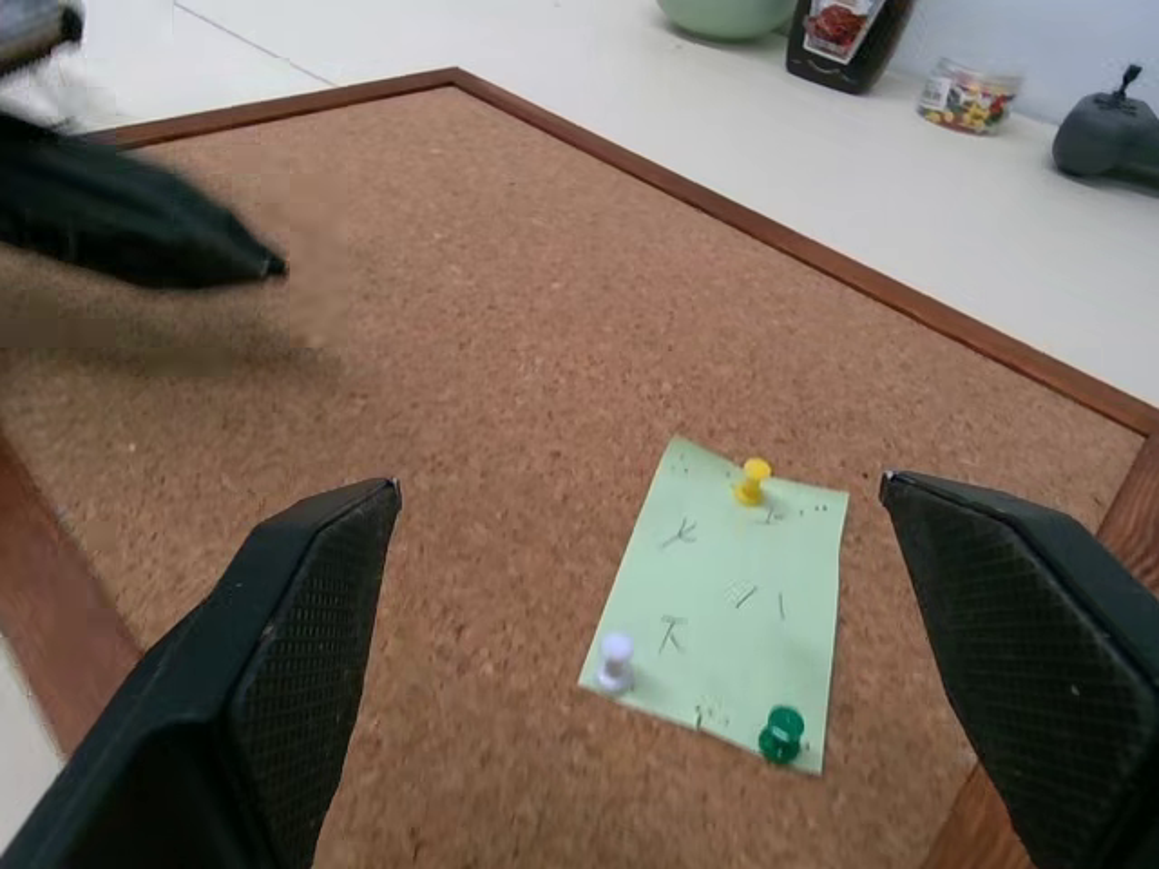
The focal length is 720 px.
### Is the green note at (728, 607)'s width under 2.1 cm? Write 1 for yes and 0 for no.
0

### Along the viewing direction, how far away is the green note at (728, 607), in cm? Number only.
16.3

